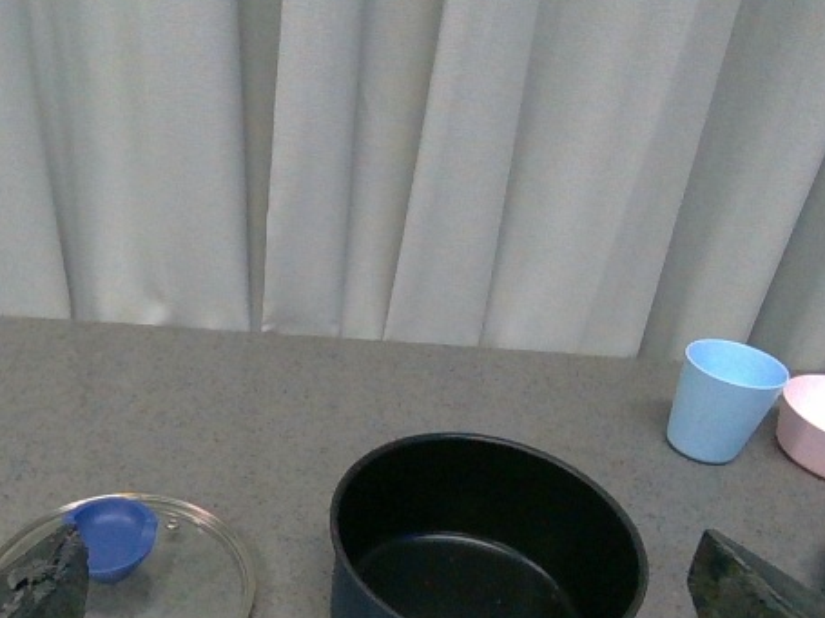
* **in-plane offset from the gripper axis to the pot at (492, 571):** Right: 103 mm, down: 251 mm.
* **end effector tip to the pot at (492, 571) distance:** 387 mm.
